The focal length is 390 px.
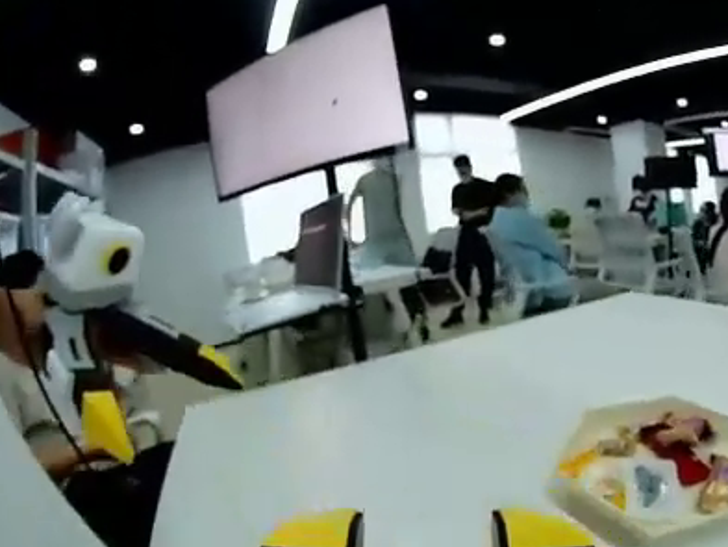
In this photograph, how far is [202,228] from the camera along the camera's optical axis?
14.120 feet

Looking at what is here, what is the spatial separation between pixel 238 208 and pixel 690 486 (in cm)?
466.0

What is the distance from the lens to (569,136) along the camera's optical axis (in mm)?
5338

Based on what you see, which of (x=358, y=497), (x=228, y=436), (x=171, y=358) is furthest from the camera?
(x=228, y=436)

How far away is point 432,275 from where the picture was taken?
2.457 meters

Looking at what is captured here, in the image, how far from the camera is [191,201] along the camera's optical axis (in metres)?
4.259

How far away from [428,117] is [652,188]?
309.5 cm

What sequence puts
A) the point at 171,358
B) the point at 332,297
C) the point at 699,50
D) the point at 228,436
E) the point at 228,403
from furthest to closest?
the point at 699,50 → the point at 332,297 → the point at 228,403 → the point at 228,436 → the point at 171,358

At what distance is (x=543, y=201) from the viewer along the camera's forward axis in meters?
5.296

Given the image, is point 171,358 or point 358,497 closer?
point 171,358

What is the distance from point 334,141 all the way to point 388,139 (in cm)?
13.2

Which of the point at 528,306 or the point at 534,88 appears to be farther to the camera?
the point at 534,88

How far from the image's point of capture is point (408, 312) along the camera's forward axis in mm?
2374

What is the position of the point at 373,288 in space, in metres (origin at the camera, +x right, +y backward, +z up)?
(0.052, -2.205, -0.083)

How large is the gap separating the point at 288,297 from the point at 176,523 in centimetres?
79.3

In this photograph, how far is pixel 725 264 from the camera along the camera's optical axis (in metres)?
1.419

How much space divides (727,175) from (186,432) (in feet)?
10.162

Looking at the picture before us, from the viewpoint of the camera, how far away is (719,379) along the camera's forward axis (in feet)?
1.207

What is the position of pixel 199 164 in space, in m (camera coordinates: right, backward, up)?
(-1.984, -4.276, 1.333)

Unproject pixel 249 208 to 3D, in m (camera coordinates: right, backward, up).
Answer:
(-1.354, -4.439, 0.777)

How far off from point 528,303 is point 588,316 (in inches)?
41.61

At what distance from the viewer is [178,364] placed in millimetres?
299
